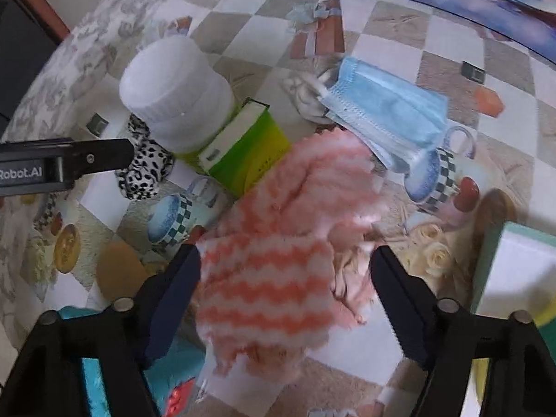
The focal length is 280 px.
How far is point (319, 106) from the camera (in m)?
0.22
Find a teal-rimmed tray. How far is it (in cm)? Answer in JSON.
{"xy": [494, 253], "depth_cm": 12.7}
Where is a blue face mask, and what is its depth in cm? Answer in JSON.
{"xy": [388, 110], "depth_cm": 18.4}
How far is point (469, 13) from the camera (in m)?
0.22
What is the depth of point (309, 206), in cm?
16.5
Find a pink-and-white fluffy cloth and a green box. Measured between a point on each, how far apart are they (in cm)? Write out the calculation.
Pink-and-white fluffy cloth: pixel (287, 253), depth ≈ 14.0 cm
Green box: pixel (250, 147), depth ≈ 15.4 cm
Gap in the image plane ≈ 5.8 cm
Depth gap = 15.4 - 14.0 = 1.4 cm
Distance = √(gap in the image plane² + depth gap²) = √(5.8² + 1.4²) = 6.0 cm
